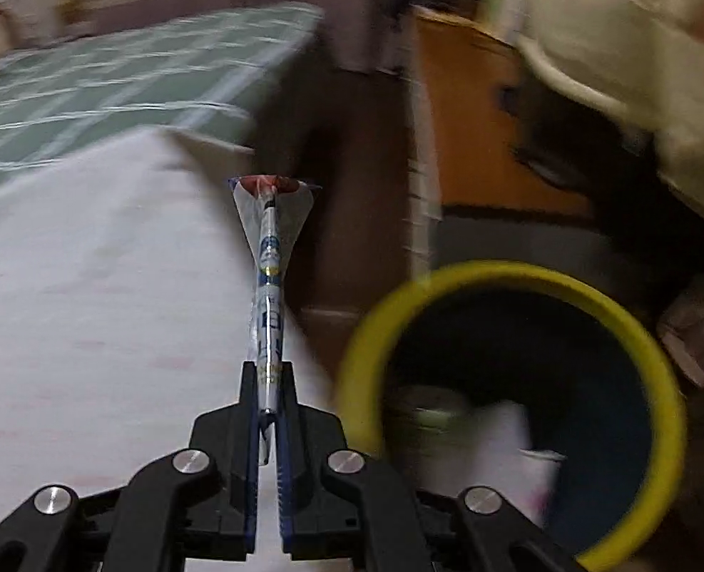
> What's the distance to the surface at (161, 146) from the camera position?
34.7 cm
> Out of the surface at (41, 1) and the surface at (549, 242), which one is the farther away?
the surface at (41, 1)
> From the camera, how far is the surface at (481, 248)?
64.5 cm
> From where the camera stands, is the surface at (401, 110) or the surface at (320, 424) closer?
the surface at (320, 424)
> Looking at this photo, what's the depth of the surface at (340, 38)?
249.6 cm
